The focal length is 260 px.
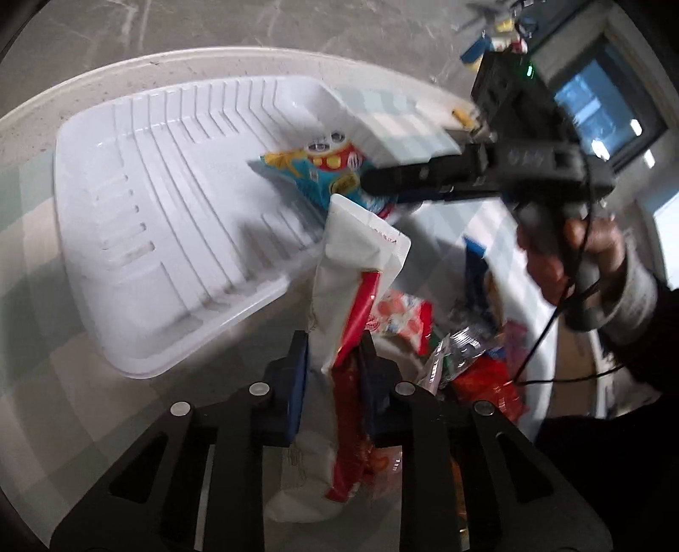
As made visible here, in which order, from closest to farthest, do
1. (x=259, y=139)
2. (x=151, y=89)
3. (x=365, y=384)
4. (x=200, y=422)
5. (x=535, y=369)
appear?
(x=200, y=422) < (x=365, y=384) < (x=151, y=89) < (x=259, y=139) < (x=535, y=369)

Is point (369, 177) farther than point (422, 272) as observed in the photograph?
No

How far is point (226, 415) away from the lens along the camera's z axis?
0.208ft

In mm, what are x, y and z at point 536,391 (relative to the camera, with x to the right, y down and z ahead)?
(302, 173, 300)

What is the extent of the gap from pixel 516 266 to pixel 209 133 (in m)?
0.490

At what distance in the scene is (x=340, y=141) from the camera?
0.189m

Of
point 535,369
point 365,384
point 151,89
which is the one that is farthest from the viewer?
point 535,369

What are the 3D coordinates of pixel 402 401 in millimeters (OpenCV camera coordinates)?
(18, 37, 72)

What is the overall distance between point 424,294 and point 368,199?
0.107 m

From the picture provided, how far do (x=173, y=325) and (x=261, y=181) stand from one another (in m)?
0.129

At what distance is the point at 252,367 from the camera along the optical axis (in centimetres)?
14.5

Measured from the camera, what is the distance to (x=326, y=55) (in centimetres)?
23.5

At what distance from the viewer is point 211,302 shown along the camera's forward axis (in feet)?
0.480

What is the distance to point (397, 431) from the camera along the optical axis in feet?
0.213

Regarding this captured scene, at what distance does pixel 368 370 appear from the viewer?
3.56 inches

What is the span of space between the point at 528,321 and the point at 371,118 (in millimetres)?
401

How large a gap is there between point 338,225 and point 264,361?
95 millimetres

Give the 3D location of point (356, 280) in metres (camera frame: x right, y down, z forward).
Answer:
(0.006, 0.001, 0.104)

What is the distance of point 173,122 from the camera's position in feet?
0.562

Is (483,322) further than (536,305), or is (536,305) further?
(536,305)

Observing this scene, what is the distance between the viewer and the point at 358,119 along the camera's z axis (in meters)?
0.252

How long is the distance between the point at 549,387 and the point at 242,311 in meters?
0.498

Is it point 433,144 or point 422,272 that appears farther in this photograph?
point 433,144
